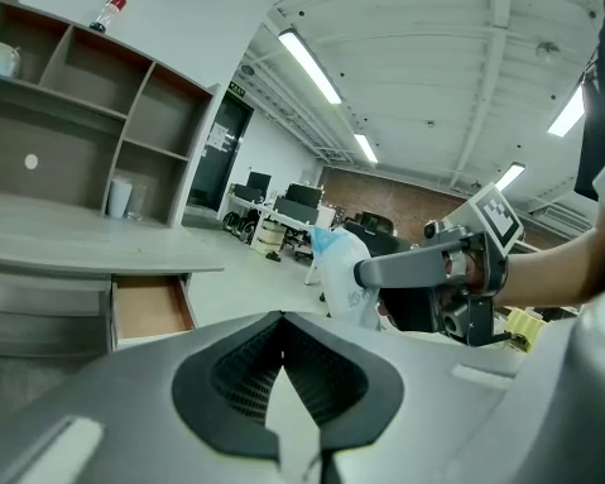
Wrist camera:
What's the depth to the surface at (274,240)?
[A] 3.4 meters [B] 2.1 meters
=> [A]
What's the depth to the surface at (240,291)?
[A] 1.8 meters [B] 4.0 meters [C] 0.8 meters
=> [A]
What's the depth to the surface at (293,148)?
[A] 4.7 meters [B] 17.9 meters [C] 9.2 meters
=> [A]
